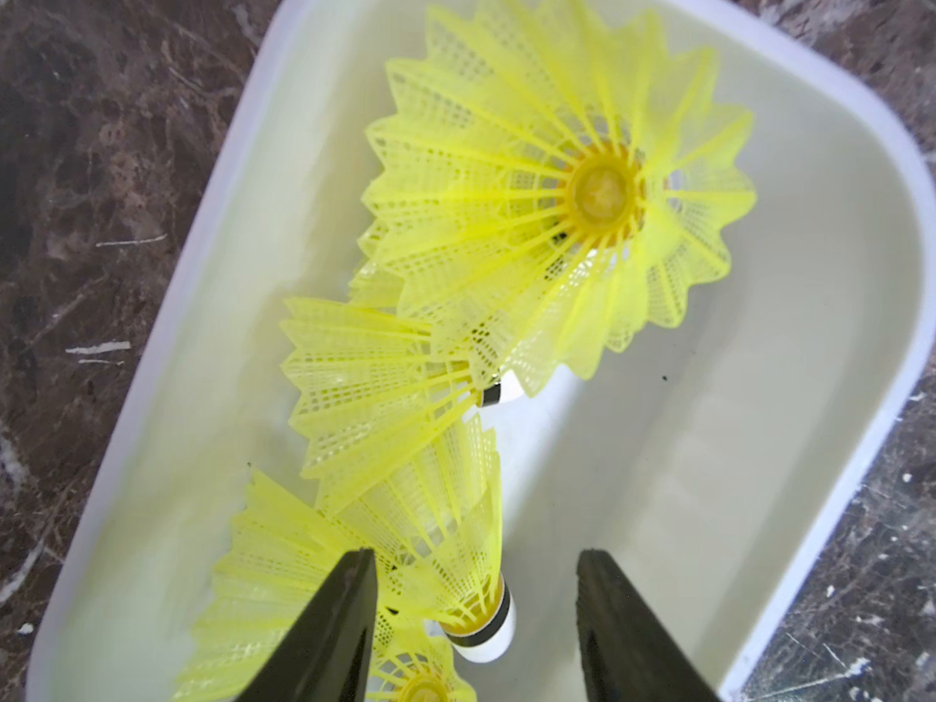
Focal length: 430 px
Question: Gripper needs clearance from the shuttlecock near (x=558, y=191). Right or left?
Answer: left

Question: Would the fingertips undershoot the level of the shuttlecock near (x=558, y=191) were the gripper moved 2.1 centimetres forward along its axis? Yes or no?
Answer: yes

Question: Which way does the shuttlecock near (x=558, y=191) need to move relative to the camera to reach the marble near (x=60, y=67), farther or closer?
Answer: farther

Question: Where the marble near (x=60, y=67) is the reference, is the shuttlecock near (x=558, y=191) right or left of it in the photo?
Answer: right

